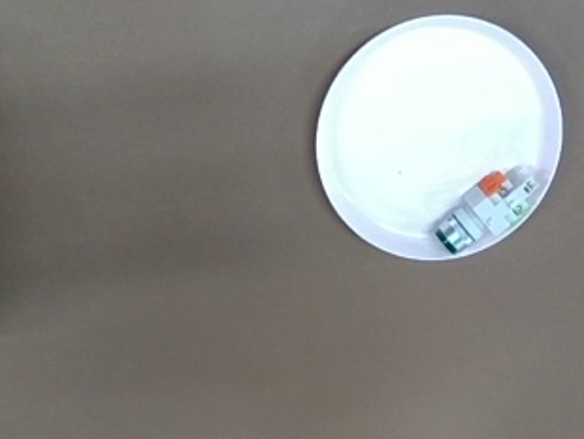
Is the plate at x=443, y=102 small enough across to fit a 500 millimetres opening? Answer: Yes.
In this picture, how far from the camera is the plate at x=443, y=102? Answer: 21.6 inches.
